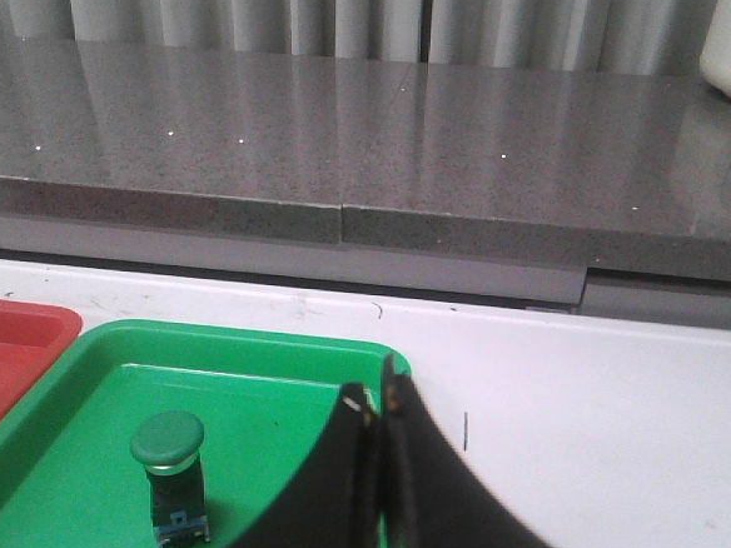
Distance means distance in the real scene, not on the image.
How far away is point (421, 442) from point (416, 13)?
1.119 meters

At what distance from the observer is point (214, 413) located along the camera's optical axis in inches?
17.83

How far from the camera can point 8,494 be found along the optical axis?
379 mm

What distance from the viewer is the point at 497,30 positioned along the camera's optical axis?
3.567ft

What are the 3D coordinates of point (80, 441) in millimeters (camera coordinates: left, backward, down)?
(193, -424, 113)

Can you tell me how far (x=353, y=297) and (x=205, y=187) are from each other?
0.173m

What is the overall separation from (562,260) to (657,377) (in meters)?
0.120

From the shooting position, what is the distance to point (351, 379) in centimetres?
47.9

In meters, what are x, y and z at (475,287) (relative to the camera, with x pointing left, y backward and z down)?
(-0.105, -0.590, 0.013)

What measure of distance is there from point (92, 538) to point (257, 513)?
9.4 centimetres

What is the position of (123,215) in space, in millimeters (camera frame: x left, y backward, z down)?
(231, -591, -56)

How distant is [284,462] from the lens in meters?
0.416

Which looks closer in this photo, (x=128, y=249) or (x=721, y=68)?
(x=128, y=249)

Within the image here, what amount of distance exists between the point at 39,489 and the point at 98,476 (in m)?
0.034

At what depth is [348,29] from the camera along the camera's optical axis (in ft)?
3.711

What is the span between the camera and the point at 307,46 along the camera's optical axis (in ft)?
3.631

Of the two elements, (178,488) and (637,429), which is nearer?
(178,488)

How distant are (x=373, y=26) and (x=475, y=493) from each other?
1.178 metres

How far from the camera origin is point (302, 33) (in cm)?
114.2

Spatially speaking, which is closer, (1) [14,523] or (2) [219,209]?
(1) [14,523]

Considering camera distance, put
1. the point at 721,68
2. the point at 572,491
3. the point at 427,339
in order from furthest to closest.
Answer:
the point at 721,68
the point at 427,339
the point at 572,491

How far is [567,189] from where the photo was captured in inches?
23.40

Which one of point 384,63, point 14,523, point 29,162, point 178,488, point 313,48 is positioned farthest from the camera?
point 313,48
